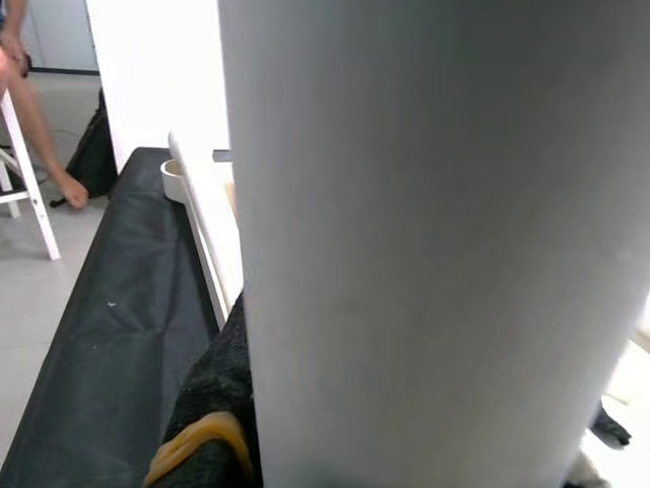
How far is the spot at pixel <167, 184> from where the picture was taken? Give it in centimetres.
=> 52.5 cm
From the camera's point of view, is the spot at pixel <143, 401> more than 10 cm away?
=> yes
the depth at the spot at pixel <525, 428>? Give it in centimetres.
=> 6.1 cm
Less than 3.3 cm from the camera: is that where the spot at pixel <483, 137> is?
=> no
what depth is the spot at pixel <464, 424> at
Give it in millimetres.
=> 61 mm
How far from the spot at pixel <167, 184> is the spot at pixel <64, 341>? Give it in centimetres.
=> 24.4 cm
